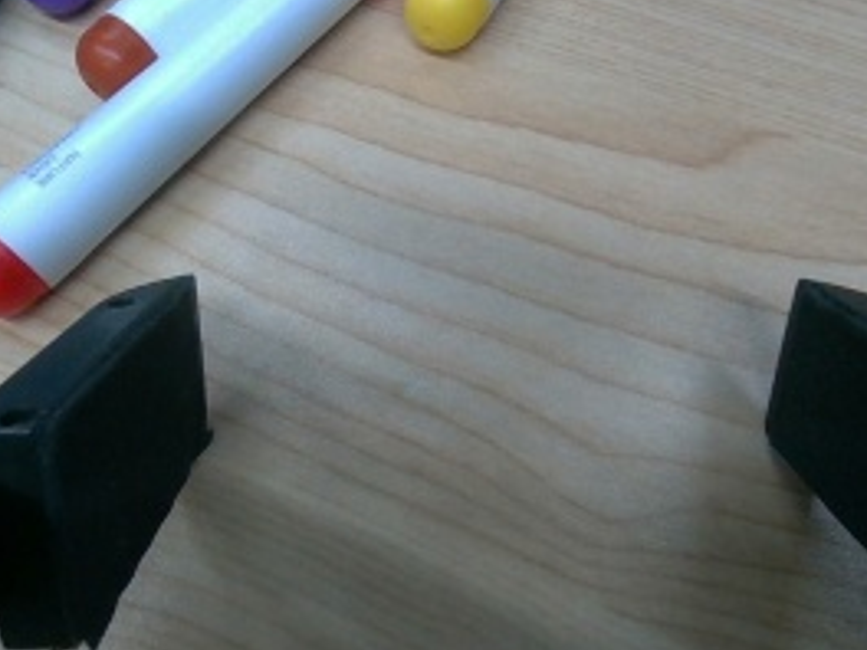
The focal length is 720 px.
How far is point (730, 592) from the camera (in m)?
0.092
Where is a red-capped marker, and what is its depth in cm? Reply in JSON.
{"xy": [18, 247], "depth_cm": 10.2}
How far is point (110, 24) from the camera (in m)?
0.120
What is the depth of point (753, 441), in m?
0.101
